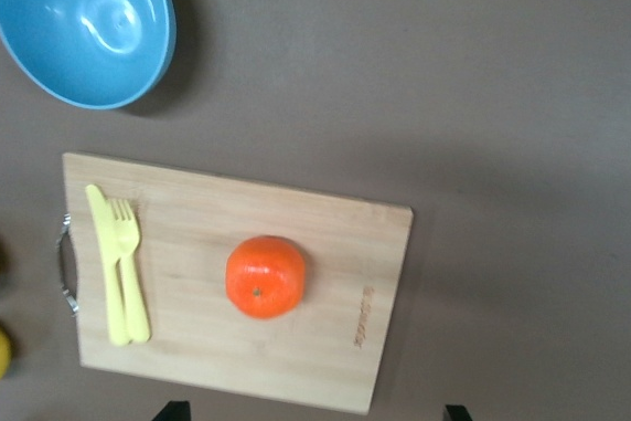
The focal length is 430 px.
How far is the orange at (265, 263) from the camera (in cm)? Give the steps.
Real size ≈ 7.5 cm
Opposite edges: (265, 235), (265, 317)
Size in the image = 317 − 235 = 82 px
Depth = focal length × real size ÷ size in the image = 430 × 7.5 ÷ 82 = 39.3 cm
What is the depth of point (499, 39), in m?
0.356
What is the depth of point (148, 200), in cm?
40.7
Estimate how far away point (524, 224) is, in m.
0.412
